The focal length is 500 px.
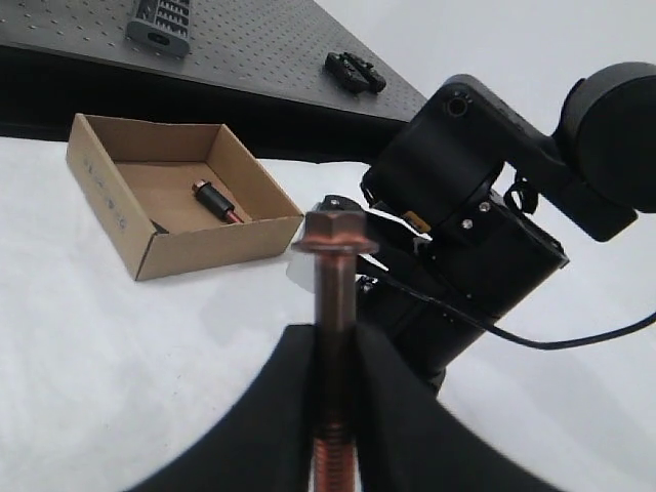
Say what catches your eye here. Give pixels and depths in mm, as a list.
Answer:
- open cardboard box [101, 194]: 399 mm
- copper bolt [334, 309]: 108 mm

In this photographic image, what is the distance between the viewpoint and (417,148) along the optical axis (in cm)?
25.5

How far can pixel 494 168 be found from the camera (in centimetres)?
25.1

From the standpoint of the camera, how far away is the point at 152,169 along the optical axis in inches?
19.31

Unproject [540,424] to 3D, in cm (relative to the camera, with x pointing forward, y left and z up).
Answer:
(46.1, -19.1, -18.1)

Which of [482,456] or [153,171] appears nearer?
[482,456]

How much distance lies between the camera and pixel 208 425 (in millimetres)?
315

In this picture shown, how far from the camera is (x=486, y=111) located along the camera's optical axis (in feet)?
0.799

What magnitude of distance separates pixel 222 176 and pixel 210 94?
0.119 meters

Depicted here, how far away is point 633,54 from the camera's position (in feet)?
2.369

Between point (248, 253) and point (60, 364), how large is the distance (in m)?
0.176

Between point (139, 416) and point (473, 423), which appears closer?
point (139, 416)

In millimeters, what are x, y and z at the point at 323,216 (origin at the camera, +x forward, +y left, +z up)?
(108, 1, 2)

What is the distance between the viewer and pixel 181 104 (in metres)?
0.574

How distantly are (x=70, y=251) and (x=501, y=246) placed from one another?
29.7 centimetres

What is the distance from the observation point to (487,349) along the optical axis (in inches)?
20.26

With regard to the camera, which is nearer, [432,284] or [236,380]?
[432,284]

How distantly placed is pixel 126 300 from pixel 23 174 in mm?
145
